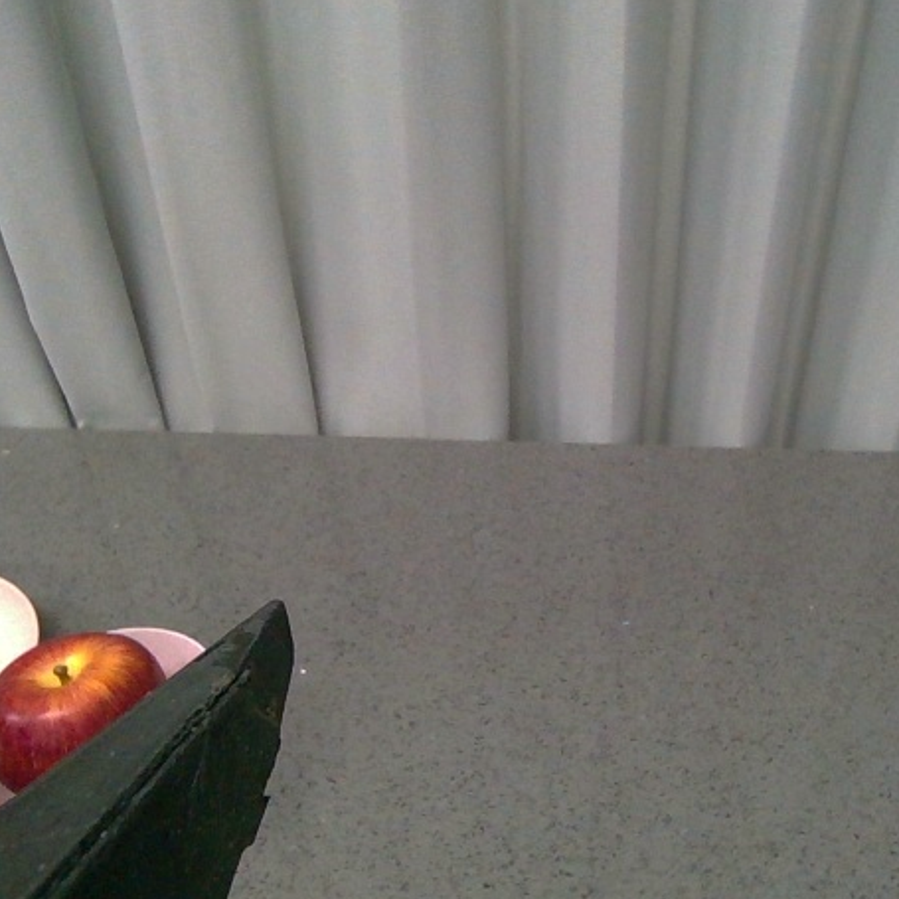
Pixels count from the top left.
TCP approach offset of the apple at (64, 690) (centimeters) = 17.0
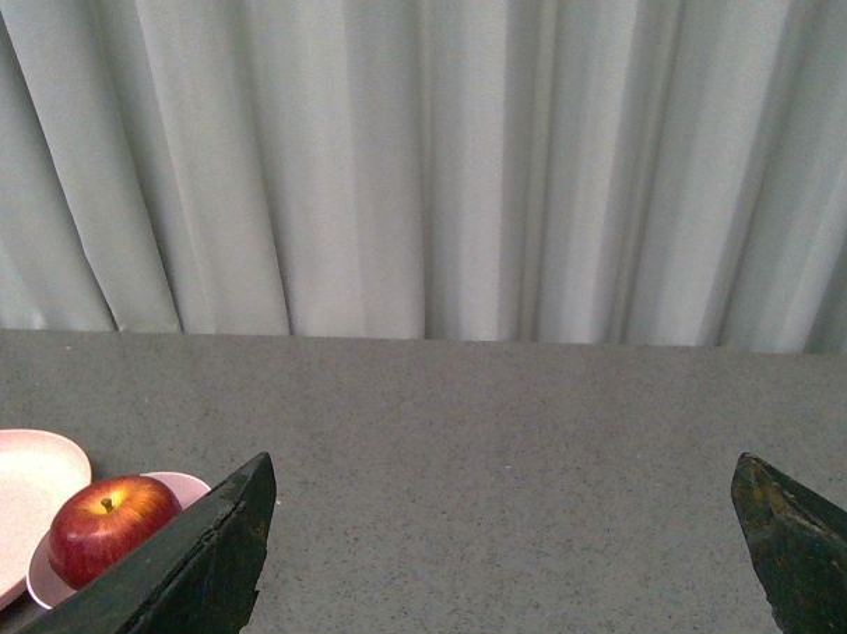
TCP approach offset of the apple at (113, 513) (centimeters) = 17.2
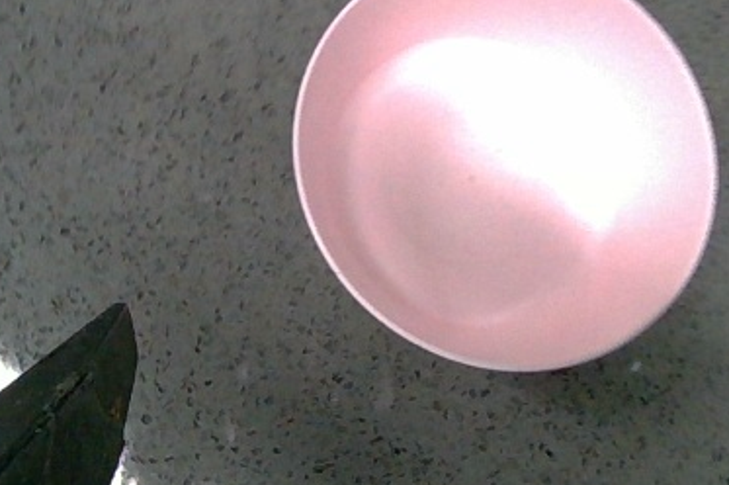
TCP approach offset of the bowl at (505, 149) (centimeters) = 14.9
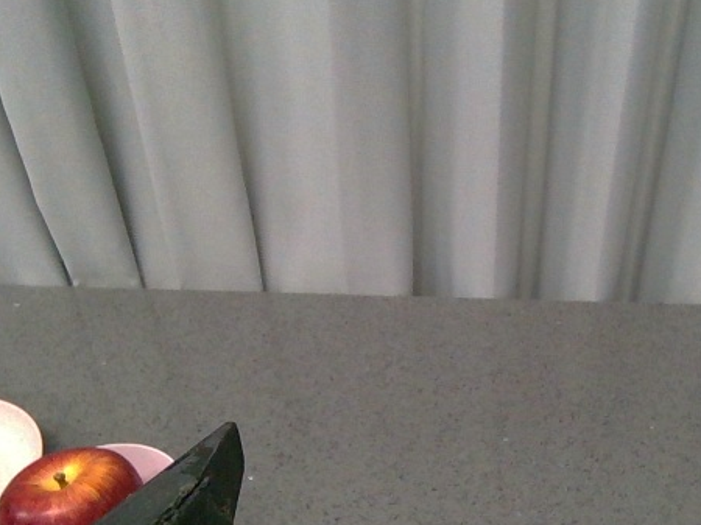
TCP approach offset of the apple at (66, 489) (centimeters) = 17.2
